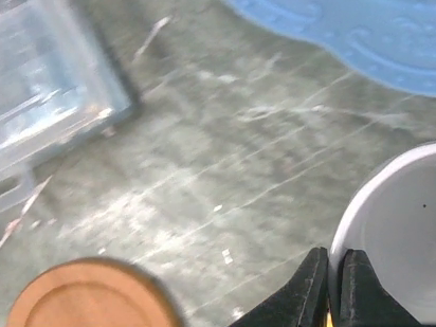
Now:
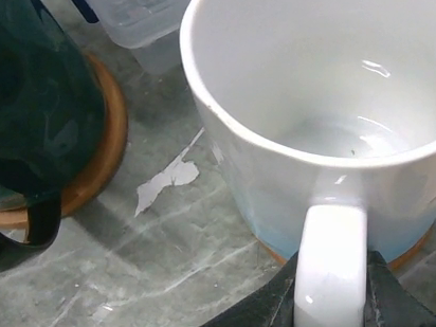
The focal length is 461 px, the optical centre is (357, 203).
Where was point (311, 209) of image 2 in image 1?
out of view
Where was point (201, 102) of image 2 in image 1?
moved
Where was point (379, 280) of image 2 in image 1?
on the gripper
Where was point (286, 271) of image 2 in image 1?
on the gripper
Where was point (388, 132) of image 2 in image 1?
out of view
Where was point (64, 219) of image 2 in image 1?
out of view
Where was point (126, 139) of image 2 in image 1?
out of view
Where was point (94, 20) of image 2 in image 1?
out of view
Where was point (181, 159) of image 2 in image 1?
out of view
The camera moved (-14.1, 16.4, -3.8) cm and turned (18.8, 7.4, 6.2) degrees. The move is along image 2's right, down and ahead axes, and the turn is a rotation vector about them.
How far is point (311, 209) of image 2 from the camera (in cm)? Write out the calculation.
Match in image 1: out of view, so can't triangulate
Depth by eye ≈ 11.4 cm
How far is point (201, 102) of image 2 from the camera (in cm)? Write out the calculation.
Match in image 1: it moved, so can't triangulate
Depth by eye ≈ 10.8 cm
